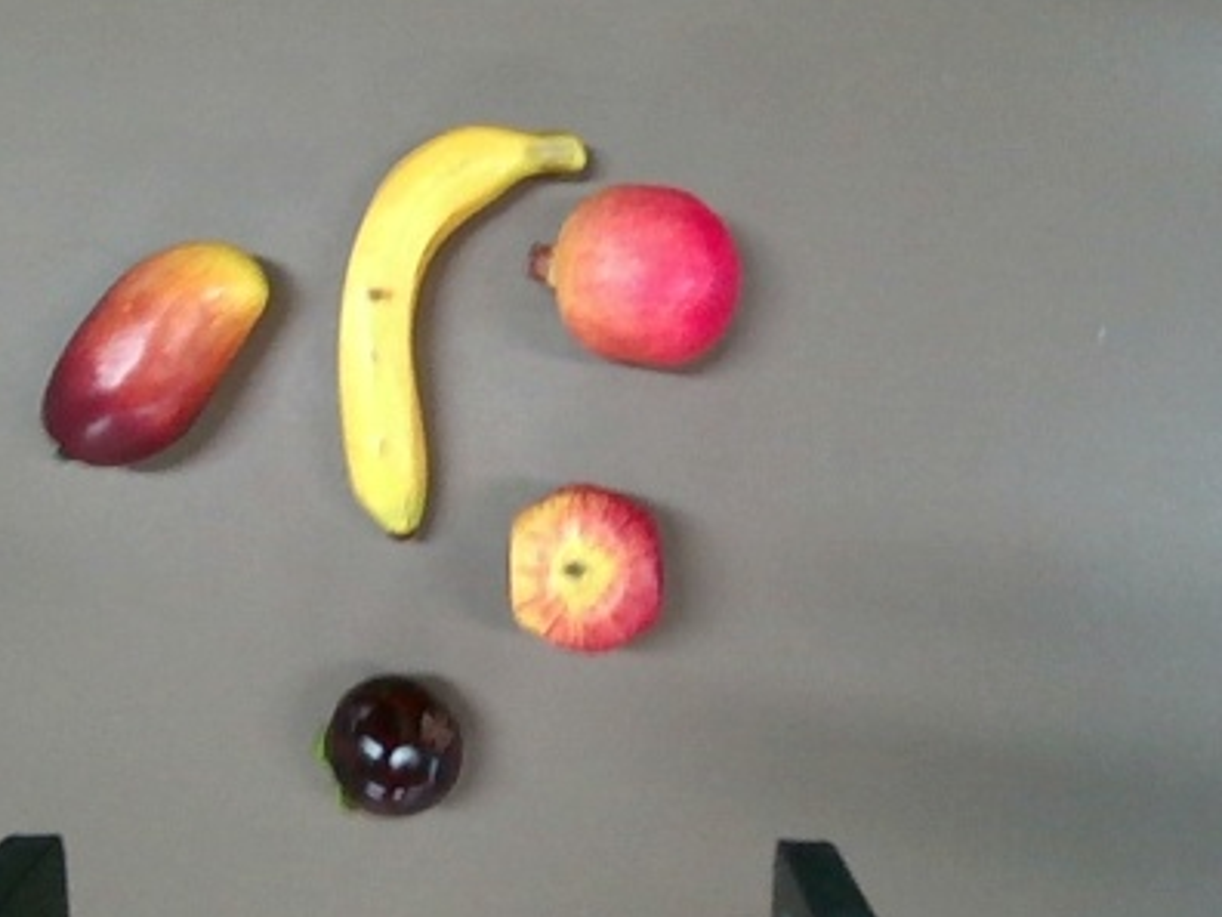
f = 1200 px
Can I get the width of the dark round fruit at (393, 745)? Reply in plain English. I'd estimate 5.9 cm.
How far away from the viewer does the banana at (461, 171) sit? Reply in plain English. Approximately 51.6 cm.
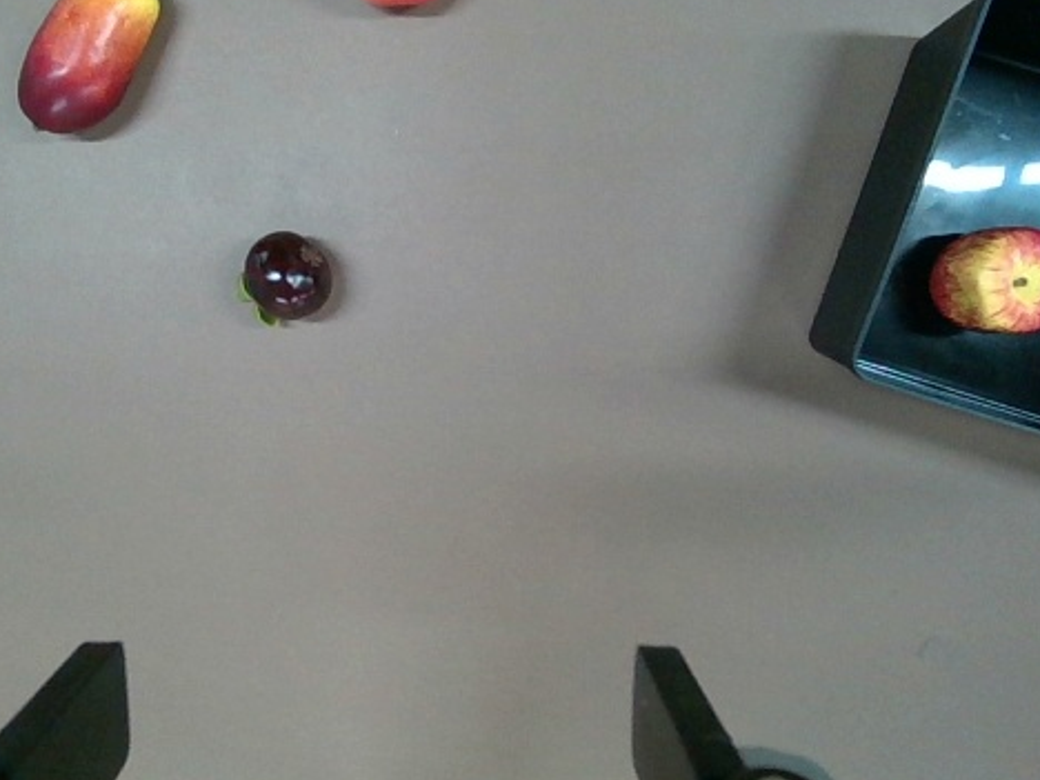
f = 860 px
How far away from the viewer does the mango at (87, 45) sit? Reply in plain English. Approximately 56.4 cm.
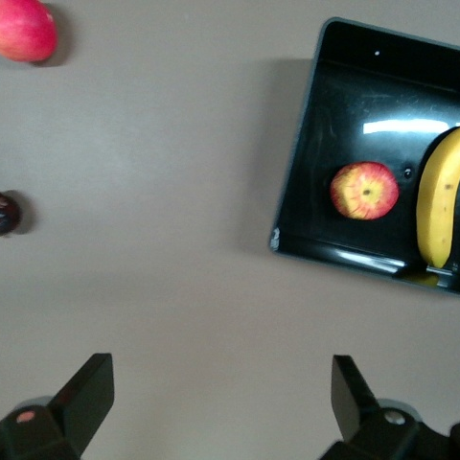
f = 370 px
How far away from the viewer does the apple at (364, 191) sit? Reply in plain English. Approximately 41.5 cm.
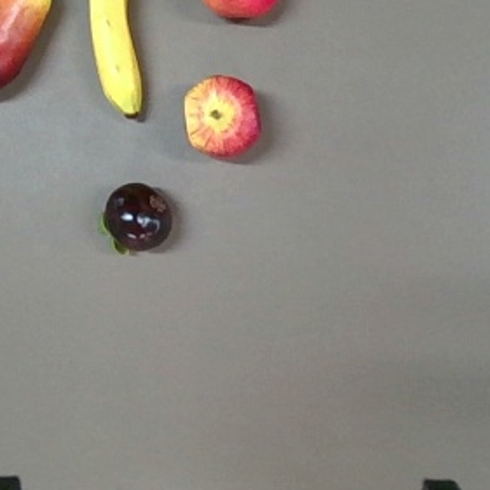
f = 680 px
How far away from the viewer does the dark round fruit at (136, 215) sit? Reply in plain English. Approximately 58.7 cm.
